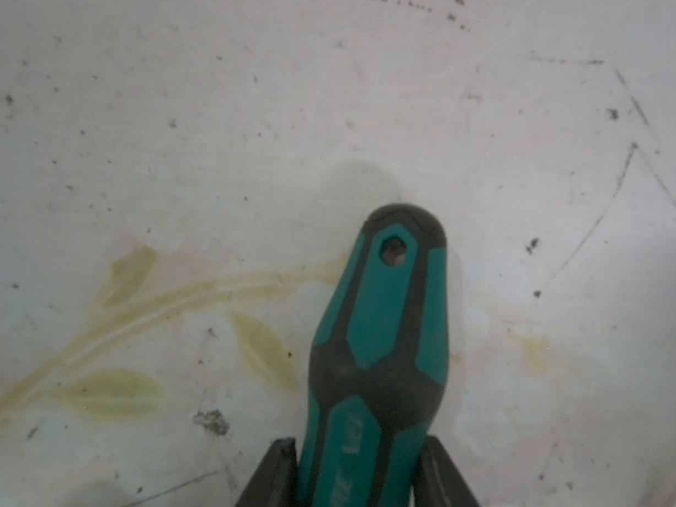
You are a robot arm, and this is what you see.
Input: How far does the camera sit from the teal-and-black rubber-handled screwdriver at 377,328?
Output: About 8.0 cm.
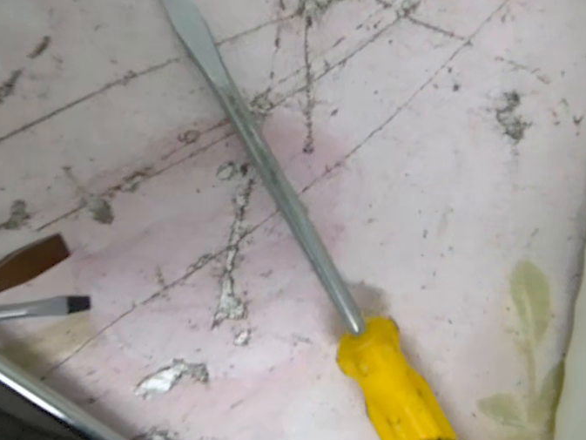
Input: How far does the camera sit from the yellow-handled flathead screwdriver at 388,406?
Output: About 15.3 cm.
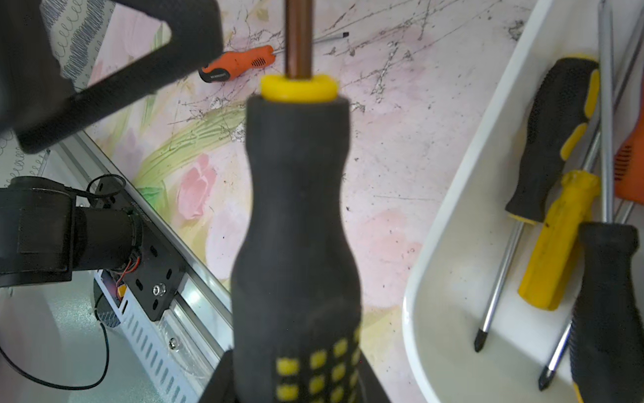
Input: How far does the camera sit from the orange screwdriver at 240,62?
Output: About 30.6 cm.
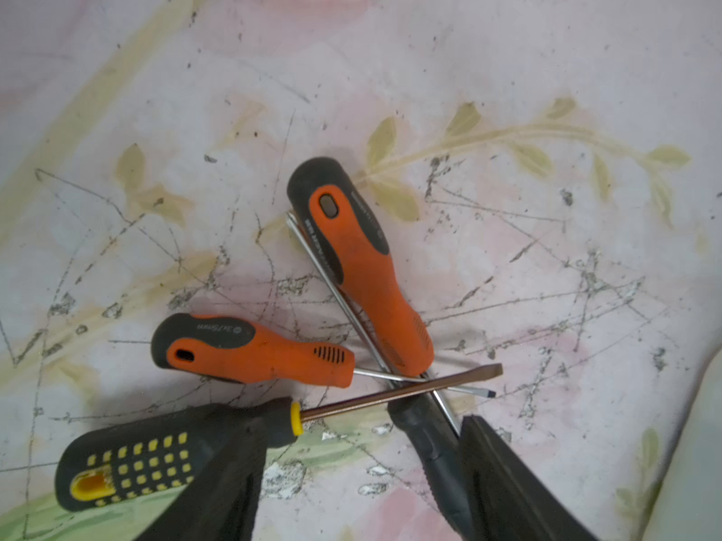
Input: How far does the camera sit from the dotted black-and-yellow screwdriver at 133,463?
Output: About 11.9 cm.
